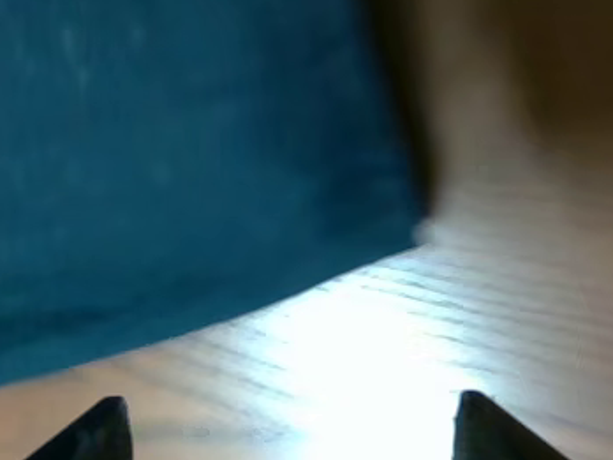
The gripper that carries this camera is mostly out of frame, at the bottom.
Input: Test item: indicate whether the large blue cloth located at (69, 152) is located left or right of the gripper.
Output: left
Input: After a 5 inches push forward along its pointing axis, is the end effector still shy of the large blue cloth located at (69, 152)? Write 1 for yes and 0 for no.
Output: 0
